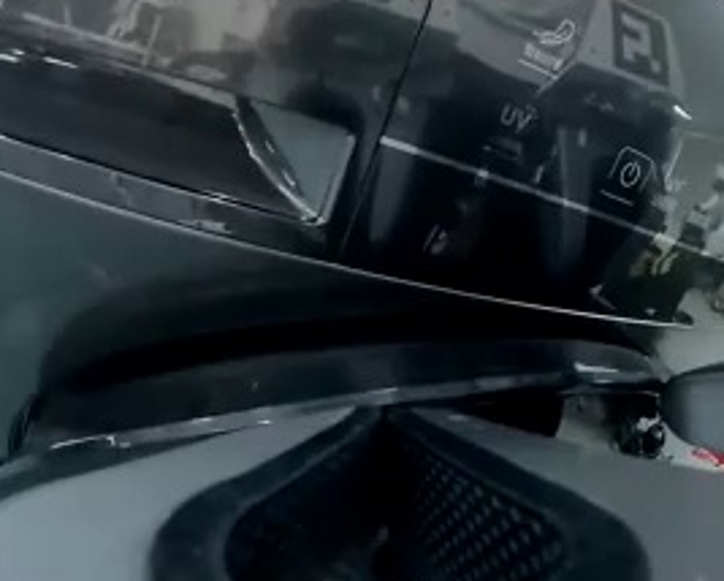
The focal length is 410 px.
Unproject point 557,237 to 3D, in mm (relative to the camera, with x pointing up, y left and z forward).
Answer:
(18, -71, 141)

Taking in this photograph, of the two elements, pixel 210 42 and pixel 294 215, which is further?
pixel 294 215

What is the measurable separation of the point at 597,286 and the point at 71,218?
0.20 metres

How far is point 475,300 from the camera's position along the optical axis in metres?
0.15

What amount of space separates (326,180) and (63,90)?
0.265ft

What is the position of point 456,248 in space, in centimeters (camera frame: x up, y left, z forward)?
(1.4, -3.2, 13.7)

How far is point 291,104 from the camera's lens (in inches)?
4.01

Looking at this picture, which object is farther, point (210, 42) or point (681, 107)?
point (681, 107)

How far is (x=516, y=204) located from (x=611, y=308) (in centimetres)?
8.2

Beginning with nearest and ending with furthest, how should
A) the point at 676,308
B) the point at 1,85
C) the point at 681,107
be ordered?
the point at 1,85
the point at 681,107
the point at 676,308

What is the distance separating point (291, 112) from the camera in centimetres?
10.3

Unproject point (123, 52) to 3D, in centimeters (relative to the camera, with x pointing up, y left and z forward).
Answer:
(6.0, 6.4, 8.7)

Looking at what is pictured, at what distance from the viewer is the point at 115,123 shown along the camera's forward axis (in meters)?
0.10

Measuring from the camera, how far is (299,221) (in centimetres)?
12.4

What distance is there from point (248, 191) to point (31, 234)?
80 mm

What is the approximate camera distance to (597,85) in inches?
4.18

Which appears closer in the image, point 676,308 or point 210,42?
point 210,42

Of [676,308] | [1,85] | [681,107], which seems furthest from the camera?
[676,308]

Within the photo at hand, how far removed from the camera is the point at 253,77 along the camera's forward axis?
3.78 inches

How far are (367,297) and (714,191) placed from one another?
0.15 m

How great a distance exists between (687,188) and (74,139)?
219 millimetres

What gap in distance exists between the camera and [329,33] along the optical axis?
0.09m

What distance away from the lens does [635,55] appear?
0.10m
